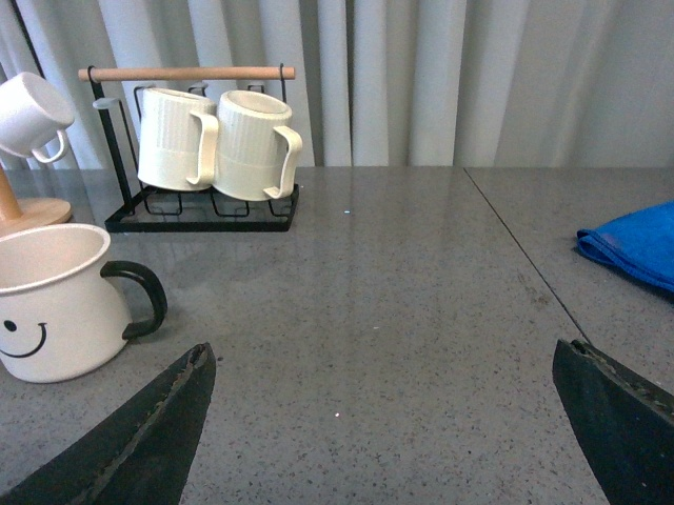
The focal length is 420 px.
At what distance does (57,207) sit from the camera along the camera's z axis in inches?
22.27

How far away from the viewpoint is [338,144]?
2.371ft

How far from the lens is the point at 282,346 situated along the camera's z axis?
0.334 m

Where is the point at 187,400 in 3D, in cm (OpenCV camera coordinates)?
(-3.0, 2.9, 8.4)

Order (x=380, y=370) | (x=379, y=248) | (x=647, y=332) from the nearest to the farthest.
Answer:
(x=380, y=370), (x=647, y=332), (x=379, y=248)

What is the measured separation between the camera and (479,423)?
26.8 centimetres

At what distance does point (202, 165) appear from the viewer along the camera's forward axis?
44.5cm

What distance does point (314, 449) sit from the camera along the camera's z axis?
0.831ft

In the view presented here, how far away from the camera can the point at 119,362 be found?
0.320 metres

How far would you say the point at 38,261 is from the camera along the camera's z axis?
328 millimetres

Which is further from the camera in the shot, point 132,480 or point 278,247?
point 278,247

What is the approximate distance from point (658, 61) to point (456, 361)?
65.3 cm

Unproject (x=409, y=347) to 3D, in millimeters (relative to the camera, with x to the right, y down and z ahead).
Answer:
(56, 71, 330)

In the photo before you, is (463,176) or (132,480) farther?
(463,176)

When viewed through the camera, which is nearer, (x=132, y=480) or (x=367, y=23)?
(x=132, y=480)

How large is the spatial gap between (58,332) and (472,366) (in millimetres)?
290

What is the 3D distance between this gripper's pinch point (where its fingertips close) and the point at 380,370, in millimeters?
219

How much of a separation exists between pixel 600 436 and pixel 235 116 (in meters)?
0.409

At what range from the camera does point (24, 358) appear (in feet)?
0.913

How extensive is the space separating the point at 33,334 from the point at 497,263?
408mm

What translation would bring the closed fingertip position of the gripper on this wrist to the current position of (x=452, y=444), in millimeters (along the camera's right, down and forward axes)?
(62, 92, 155)

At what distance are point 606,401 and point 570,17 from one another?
2.409ft

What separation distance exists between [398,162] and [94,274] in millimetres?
581

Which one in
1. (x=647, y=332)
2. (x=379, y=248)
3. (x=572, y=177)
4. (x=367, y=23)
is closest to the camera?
(x=647, y=332)

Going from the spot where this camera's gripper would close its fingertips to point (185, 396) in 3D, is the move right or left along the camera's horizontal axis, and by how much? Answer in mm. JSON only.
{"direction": "left", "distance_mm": 38}

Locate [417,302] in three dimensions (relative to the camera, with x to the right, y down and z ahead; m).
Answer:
(0.073, 0.041, 0.384)

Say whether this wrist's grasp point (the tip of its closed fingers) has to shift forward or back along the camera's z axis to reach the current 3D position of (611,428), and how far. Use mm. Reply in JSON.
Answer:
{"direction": "back", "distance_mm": 19}
